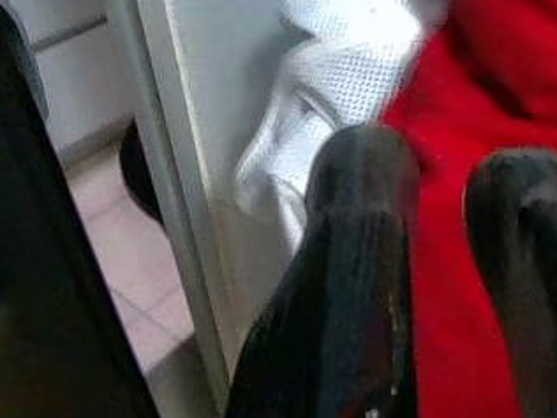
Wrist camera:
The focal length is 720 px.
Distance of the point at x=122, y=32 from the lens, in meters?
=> 0.46 m
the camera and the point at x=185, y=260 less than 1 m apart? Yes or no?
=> Yes
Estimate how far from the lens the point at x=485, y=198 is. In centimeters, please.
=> 9 cm
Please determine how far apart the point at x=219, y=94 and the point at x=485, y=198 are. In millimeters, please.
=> 370 mm
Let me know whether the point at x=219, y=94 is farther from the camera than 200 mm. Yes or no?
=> Yes
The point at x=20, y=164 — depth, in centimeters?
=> 50 cm
